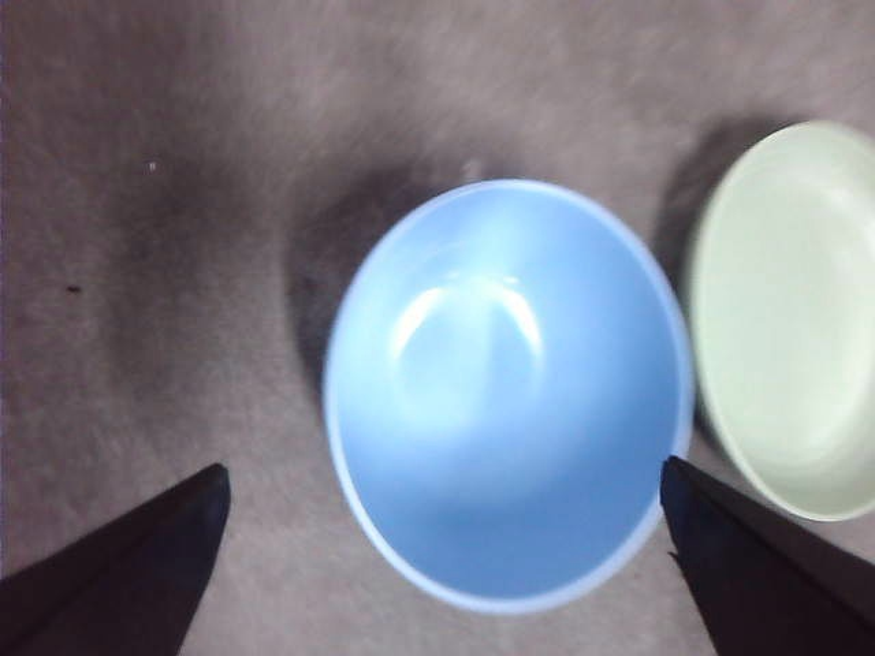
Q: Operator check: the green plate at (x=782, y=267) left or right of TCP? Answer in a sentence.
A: For alignment with the green plate at (x=782, y=267), the direction of travel is right.
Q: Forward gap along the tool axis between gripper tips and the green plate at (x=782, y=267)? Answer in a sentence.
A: Measured along the approach axis, the fingertips are short of the green plate at (x=782, y=267) by 21.4 centimetres.
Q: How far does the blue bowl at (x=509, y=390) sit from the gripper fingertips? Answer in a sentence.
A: The blue bowl at (x=509, y=390) lies roughly 13.8 centimetres from the fingertips.
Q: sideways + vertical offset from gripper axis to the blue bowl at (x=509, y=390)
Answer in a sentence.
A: In the gripper frame, pointing the fingers straight at the blue bowl at (x=509, y=390) calls for a shift of 2.5 centimetres to the right and 4.4 centimetres down.
